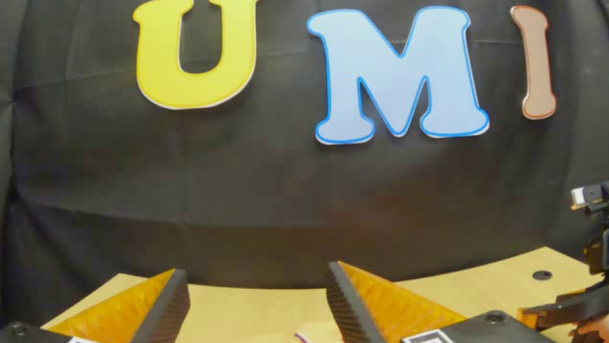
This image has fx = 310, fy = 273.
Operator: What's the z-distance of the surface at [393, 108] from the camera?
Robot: 54.7 centimeters
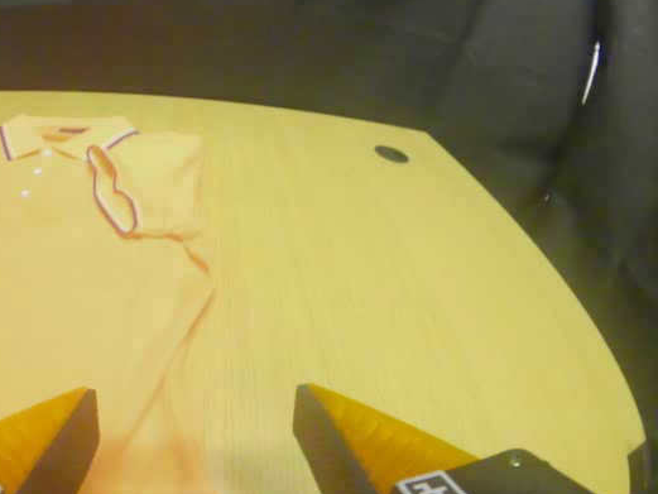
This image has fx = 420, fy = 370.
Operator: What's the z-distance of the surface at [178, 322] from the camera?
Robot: 24.9 centimeters
